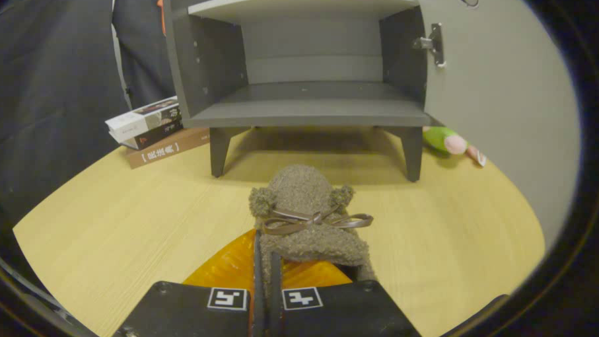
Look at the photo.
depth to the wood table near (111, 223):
9.1 in
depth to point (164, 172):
14.6 in
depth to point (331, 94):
13.3 in
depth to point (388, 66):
15.2 in
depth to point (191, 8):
7.8 in
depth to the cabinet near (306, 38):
15.5 in
